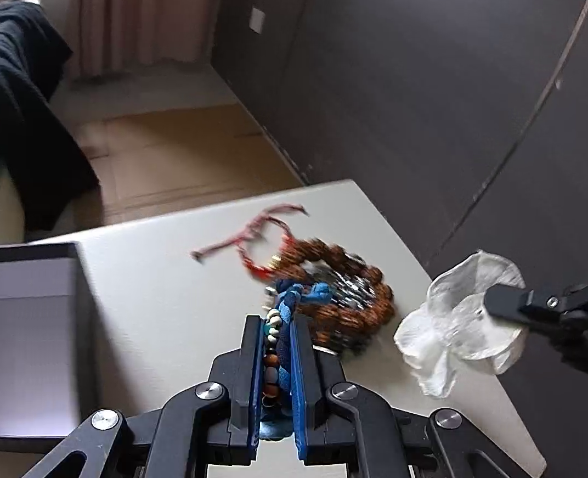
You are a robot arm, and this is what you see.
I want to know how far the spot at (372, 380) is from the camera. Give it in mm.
222 mm.
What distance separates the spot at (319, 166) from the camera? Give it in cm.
97.3 cm.
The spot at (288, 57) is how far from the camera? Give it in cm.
97.5 cm.
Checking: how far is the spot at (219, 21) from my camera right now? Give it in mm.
1310 mm.
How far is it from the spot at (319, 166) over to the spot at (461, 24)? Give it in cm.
57.7 cm.
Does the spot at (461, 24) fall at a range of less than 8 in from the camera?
No.
